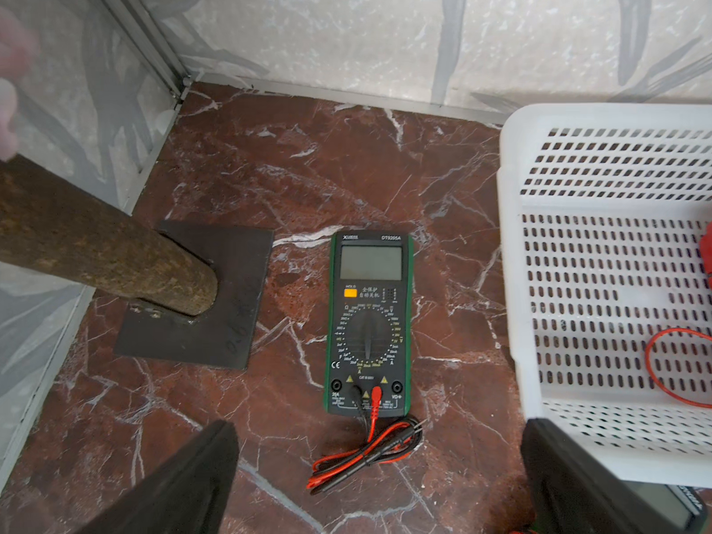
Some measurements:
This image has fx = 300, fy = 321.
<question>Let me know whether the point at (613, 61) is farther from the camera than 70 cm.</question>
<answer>no</answer>
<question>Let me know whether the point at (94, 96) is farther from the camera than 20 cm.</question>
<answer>yes</answer>
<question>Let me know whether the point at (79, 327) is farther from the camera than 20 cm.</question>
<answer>yes</answer>
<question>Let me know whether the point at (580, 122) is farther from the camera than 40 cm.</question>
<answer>no</answer>
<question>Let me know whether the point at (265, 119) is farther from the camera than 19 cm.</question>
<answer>yes</answer>
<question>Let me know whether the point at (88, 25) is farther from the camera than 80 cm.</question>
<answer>no</answer>
